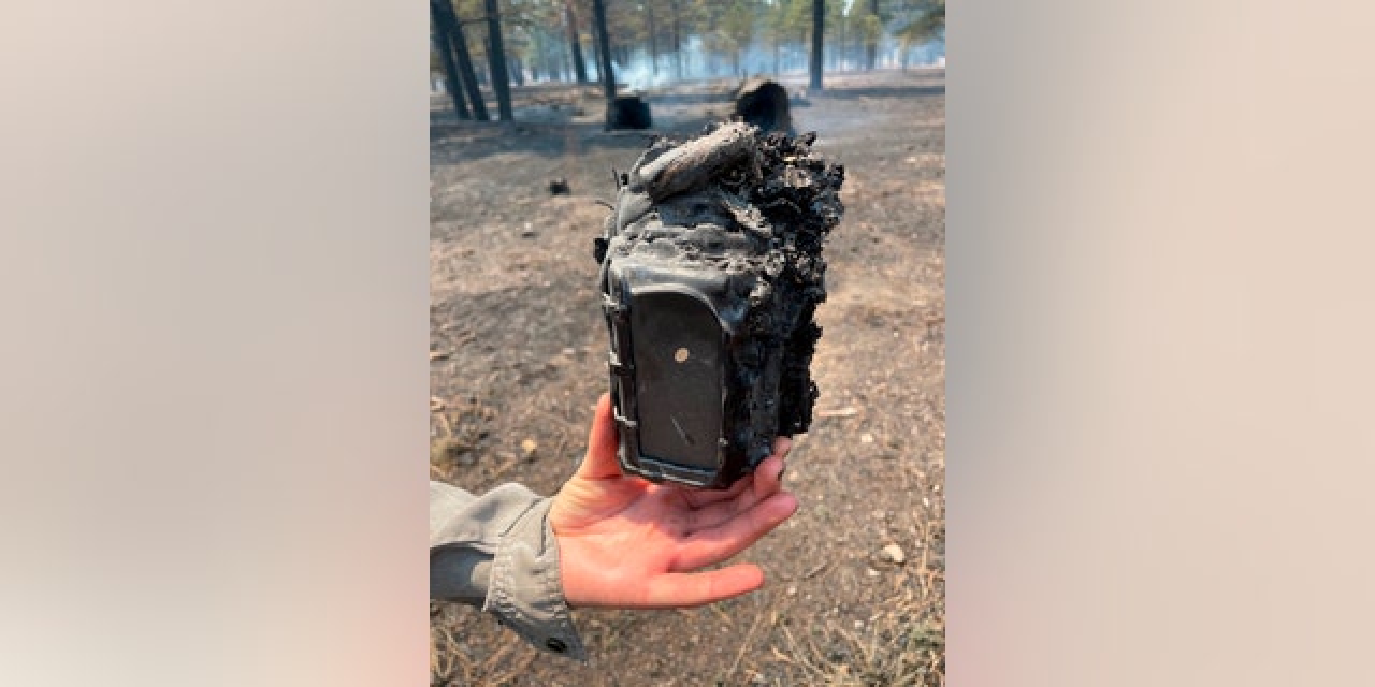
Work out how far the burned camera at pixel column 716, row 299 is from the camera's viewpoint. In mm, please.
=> 483 mm
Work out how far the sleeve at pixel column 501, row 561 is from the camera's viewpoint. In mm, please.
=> 548 mm
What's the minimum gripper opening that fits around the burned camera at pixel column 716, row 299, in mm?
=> 113 mm
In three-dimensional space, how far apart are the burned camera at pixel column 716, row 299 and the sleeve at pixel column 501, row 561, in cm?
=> 20.1 cm
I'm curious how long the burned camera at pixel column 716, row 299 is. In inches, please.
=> 7.6 in
